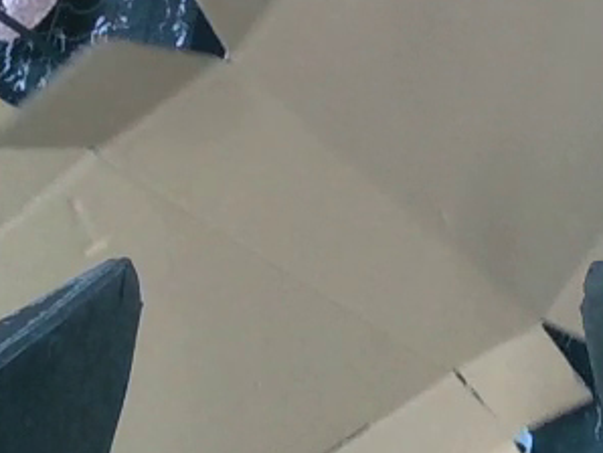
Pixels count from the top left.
Q: Is the spot at column 318, row 249 further away from the camera than the spot at column 423, row 377?
Options: Yes | No
A: No
Q: The spot at column 197, row 102 is how far from the camera?
Options: 28 cm | 47 cm
A: 28 cm
Q: The spot at column 375, row 225 — depth?
Options: 18 cm | 35 cm | 5 cm | 9 cm
A: 35 cm
Q: Can you estimate how far the spot at column 183, row 405 is from the spot at column 423, row 377?
Options: 5 cm | 13 cm | 23 cm | 8 cm
A: 13 cm
Q: What depth does the camera see the spot at column 351, row 318 at?
Options: 67 cm | 40 cm
A: 40 cm
Q: i need the depth for the spot at column 183, row 405
Options: 20 cm | 40 cm | 80 cm | 162 cm
A: 40 cm
